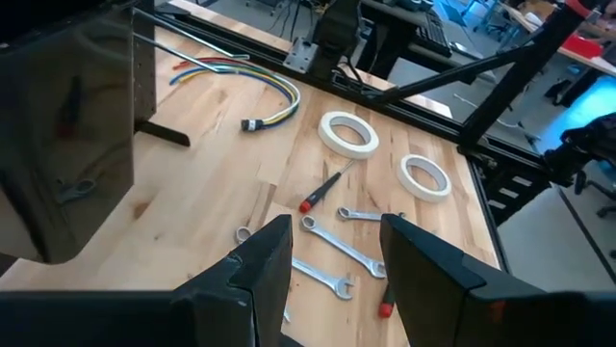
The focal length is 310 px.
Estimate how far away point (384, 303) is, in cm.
35.6
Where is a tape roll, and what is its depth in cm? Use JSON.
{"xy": [353, 150], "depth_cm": 53.9}
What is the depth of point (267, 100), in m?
0.586
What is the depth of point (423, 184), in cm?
55.4
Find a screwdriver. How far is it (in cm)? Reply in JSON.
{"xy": [315, 197], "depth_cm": 43.9}
